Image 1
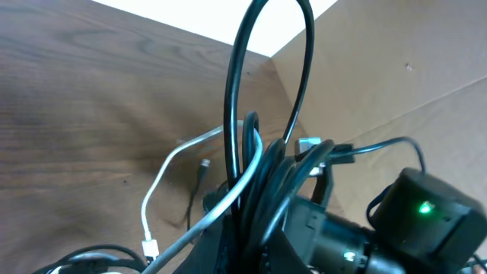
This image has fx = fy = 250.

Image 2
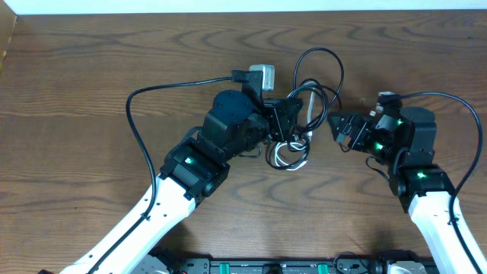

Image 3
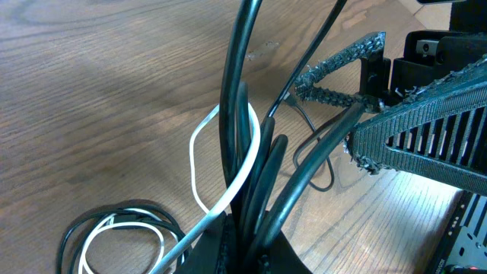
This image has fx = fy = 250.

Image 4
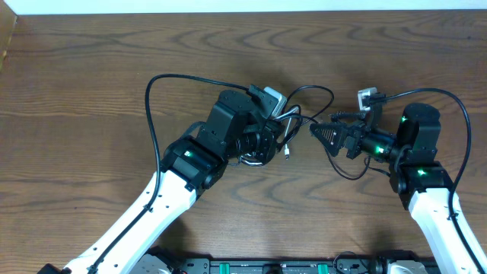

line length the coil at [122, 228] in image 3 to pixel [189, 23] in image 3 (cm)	32.8
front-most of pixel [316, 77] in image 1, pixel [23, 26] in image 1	pixel [23, 26] in image 1
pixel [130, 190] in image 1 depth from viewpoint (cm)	36.6
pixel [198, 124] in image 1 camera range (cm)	52.5
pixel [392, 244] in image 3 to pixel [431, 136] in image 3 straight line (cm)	33.9
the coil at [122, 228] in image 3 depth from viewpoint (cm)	27.0
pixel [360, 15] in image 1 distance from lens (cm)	74.3
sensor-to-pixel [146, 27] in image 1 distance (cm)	53.9
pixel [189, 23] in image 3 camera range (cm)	41.4
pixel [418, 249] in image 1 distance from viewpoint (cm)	20.6
